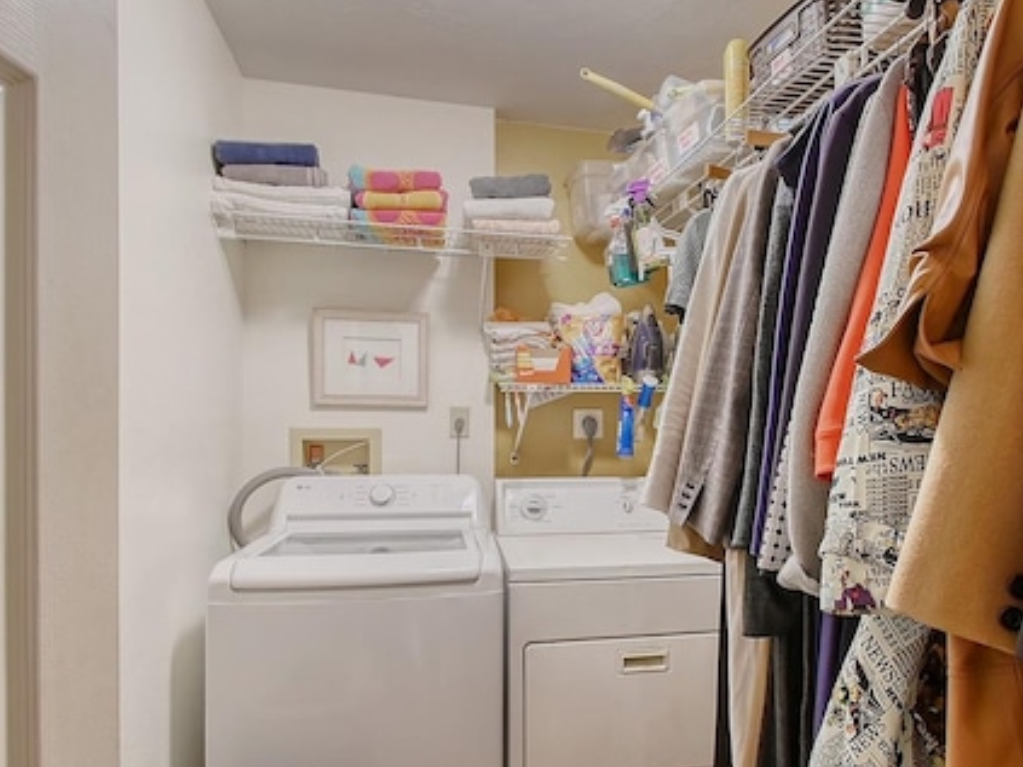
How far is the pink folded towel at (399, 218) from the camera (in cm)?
185.4
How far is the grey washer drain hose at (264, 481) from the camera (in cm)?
187.0
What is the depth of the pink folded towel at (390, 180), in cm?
187.9
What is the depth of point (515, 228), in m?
1.938
